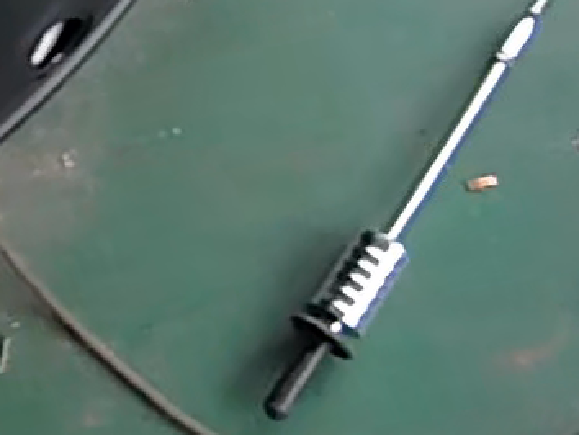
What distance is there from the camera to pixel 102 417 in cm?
116.7

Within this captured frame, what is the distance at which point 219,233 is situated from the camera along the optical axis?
4.017 feet

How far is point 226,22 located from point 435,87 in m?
0.26

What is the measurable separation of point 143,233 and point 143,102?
15.8 cm

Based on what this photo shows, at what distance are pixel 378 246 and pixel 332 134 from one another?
15.5 centimetres

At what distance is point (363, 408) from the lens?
3.929ft

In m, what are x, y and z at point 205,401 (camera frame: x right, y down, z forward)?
(-0.089, 0.193, 1.165)

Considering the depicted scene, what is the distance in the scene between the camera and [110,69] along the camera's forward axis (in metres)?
1.27

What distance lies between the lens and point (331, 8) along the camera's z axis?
4.309ft

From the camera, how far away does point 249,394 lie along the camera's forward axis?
1161mm

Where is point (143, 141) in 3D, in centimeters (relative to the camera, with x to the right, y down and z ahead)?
(-16.8, -8.7, 125.8)

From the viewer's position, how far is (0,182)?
121.5 cm

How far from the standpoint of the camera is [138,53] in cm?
127.2

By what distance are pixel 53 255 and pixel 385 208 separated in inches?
14.52

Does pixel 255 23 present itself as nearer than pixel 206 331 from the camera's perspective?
No

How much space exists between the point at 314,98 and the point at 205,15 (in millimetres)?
163

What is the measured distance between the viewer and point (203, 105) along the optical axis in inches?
50.04

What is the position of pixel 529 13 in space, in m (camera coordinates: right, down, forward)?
(0.281, -0.241, 1.322)

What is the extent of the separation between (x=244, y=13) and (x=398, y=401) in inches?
18.78
